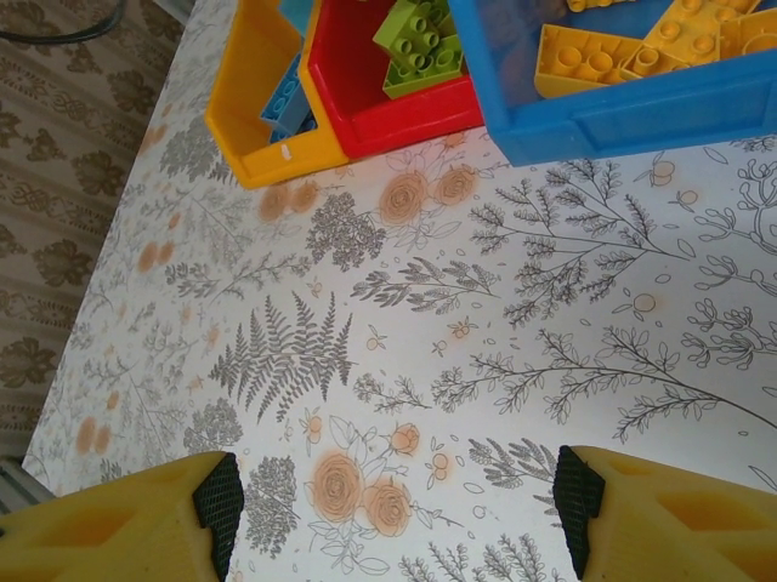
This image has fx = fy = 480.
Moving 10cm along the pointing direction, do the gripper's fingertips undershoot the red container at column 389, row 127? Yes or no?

Yes

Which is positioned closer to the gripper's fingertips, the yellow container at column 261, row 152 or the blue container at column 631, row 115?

The blue container

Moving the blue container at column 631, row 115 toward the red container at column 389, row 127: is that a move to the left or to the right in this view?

Left

